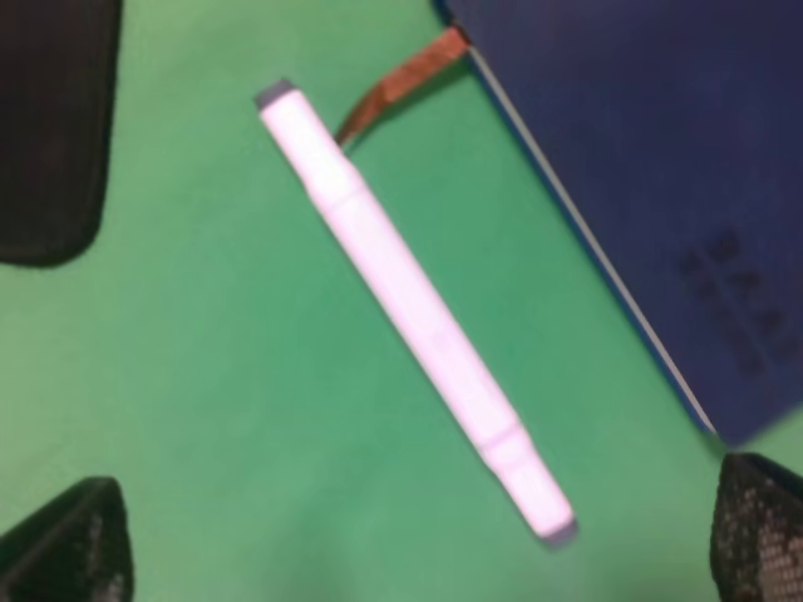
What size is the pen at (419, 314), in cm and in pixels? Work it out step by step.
Actual size: about 16.5 cm
Endpoints: (269, 88), (568, 539)
Apparent size = sqrt((568 - 269)^2 + (539 - 88)^2) = 541 px
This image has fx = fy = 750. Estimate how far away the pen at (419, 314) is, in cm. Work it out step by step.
Distance = focal length * actual size / apparent size = 750 * 16.5 / 541 = 22.9 cm
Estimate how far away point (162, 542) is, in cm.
23.5
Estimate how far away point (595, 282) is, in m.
0.240
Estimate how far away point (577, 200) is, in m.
0.221
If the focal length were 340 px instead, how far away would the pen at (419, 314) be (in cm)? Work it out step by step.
Distance = focal length * actual size / apparent size = 340 * 16.5 / 541 = 10.4 cm
